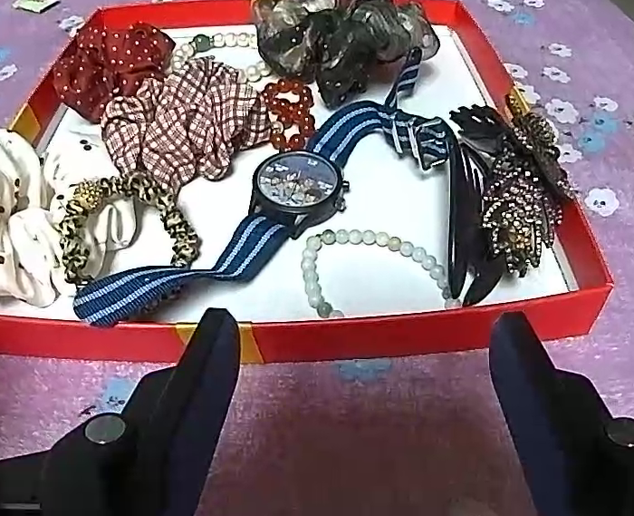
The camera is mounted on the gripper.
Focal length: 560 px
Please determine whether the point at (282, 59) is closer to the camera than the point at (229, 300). no
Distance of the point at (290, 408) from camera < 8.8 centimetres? no
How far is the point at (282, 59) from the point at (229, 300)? Estimated: 15 centimetres.
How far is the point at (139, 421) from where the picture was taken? It's about 8 centimetres away.
